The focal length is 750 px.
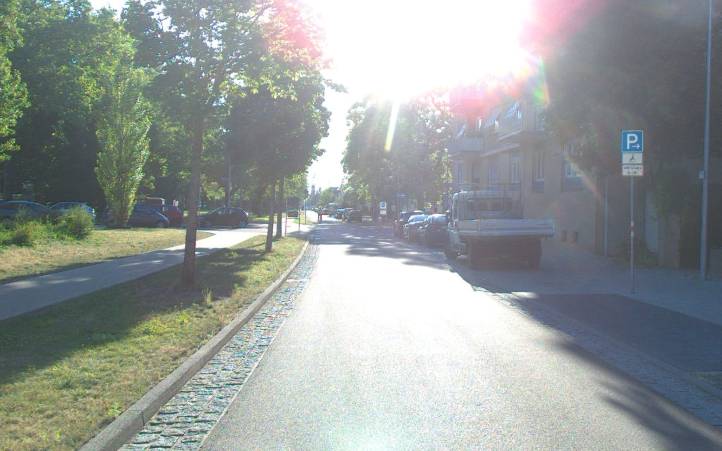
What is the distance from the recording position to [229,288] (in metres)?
13.2

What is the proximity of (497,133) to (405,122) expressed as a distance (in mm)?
32200

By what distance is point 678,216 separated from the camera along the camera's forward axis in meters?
21.2

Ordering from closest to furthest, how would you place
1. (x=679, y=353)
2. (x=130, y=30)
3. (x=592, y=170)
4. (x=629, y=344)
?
1. (x=679, y=353)
2. (x=629, y=344)
3. (x=130, y=30)
4. (x=592, y=170)

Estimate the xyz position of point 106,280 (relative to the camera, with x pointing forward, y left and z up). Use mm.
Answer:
(13990, 4640, -960)

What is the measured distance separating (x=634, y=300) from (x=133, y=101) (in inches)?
1107

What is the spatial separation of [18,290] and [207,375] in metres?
5.75

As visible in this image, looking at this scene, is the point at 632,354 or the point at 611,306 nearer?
the point at 632,354

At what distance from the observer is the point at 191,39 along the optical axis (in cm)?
1433

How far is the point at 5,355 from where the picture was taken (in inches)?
284

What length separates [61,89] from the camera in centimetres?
4889

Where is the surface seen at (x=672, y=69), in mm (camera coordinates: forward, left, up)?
(17100, -7283, 3490)

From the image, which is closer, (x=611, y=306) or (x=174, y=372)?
(x=174, y=372)

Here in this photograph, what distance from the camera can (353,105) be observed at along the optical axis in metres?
79.7

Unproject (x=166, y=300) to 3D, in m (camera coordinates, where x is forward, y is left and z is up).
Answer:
(11.39, 2.89, -1.06)

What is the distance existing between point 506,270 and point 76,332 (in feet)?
44.7

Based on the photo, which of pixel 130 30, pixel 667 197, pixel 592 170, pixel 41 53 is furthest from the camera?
pixel 41 53

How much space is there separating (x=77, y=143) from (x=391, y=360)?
52448mm

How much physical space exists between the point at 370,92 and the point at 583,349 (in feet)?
235

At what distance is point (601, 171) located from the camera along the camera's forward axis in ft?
77.2

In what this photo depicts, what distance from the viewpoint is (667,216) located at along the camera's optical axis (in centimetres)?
2123

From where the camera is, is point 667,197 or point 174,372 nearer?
point 174,372

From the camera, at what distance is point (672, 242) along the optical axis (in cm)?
2126
